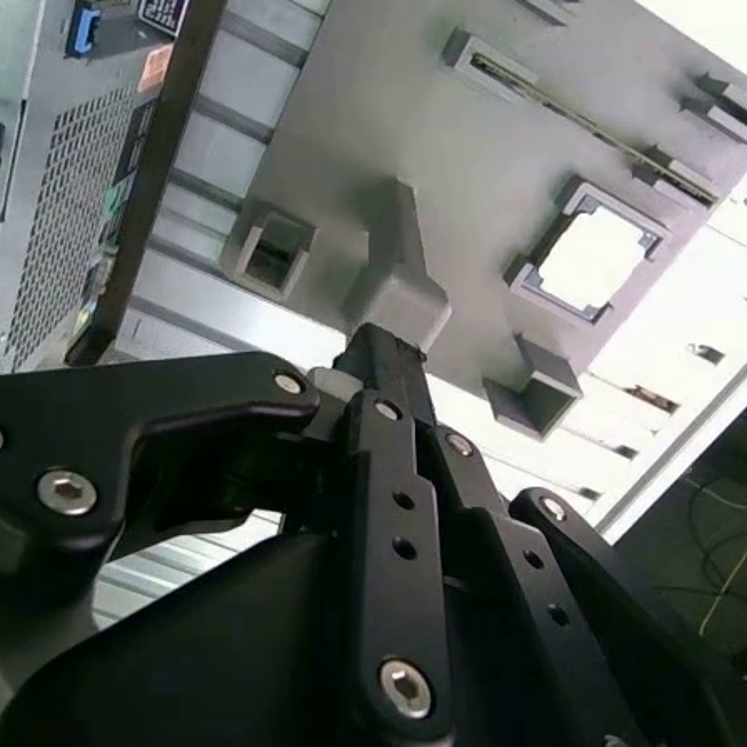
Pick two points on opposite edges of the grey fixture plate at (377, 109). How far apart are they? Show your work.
Physical size ≈ 21.4 cm
Opposite edges: (301, 79), (676, 254)
Size in pixels = √((676 − 301)² + (254 − 79)²) = 414 px
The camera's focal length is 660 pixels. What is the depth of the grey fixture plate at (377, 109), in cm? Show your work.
Distance = focal length × physical size ÷ size in pixels = 660 × 21.4 ÷ 414 = 34.1 cm
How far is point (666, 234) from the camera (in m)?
0.33
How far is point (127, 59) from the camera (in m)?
0.24
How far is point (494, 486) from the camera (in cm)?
11.8
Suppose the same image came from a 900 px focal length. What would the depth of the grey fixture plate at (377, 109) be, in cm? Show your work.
Distance = focal length × physical size ÷ size in pixels = 900 × 21.4 ÷ 414 = 46.5 cm
